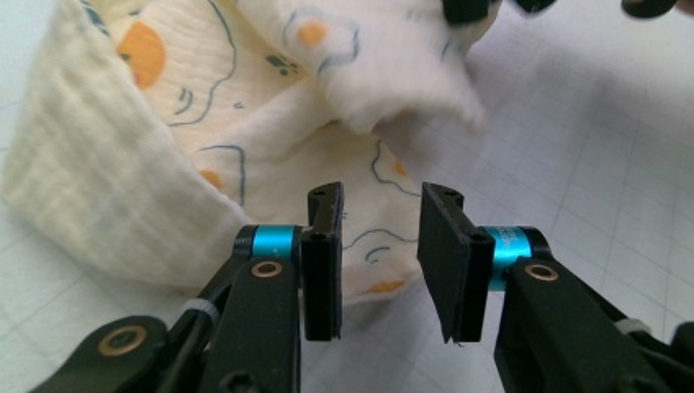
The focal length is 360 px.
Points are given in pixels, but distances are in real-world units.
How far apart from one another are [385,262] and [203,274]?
2.01 inches

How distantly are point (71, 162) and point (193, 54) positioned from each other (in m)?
0.057

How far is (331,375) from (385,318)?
2.4 centimetres

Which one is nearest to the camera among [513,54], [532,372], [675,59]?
[532,372]

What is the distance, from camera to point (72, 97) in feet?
0.272

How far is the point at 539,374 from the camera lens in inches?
2.43

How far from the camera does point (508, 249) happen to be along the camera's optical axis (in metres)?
0.072

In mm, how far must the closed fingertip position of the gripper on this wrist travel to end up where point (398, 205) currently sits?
8

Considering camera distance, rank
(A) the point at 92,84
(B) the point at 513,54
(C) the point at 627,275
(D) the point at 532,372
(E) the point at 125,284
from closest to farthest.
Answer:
1. (D) the point at 532,372
2. (A) the point at 92,84
3. (E) the point at 125,284
4. (C) the point at 627,275
5. (B) the point at 513,54

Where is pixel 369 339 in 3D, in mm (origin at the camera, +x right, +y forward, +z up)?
(7, 110, -44)

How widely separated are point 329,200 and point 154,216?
0.040 meters

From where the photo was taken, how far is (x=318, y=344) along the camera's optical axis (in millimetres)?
106

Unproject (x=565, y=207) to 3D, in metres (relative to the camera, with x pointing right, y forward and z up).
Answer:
(0.097, 0.157, -0.005)

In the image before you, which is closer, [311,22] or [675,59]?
[311,22]

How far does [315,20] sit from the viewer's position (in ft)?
0.356

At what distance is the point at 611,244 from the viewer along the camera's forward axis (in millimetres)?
149

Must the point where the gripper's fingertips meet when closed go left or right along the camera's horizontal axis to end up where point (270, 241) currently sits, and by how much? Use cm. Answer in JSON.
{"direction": "left", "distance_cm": 2.5}

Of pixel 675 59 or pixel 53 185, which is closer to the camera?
pixel 53 185

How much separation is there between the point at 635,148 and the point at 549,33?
0.350ft

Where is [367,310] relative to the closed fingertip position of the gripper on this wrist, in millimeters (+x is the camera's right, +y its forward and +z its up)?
(-3, 2, -29)

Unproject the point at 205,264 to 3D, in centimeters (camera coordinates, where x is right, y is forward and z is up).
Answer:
(-3.5, 8.6, -1.7)

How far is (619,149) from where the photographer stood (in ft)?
0.614

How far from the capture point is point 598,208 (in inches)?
6.28

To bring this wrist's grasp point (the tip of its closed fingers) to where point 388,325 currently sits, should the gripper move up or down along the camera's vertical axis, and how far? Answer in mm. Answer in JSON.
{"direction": "down", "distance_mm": 34}

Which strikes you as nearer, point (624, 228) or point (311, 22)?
point (311, 22)

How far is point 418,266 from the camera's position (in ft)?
0.361

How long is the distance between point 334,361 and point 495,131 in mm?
134
